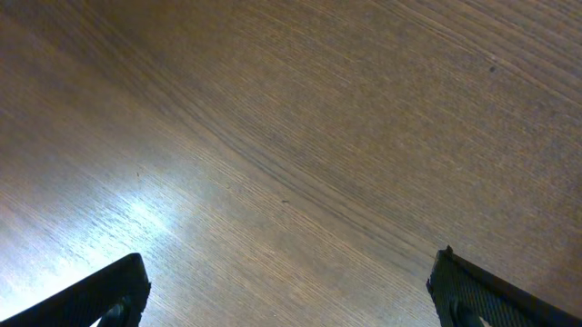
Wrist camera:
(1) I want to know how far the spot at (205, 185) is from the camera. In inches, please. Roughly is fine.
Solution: approx. 11 inches
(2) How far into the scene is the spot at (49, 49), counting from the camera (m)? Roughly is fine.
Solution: approx. 0.31 meters
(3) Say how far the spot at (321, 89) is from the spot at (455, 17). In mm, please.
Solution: approx. 112 millimeters
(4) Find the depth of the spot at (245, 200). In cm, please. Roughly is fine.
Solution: approx. 27 centimeters
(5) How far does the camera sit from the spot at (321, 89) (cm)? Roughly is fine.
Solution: approx. 25 centimeters
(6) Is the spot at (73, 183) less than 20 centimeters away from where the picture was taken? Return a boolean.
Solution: false
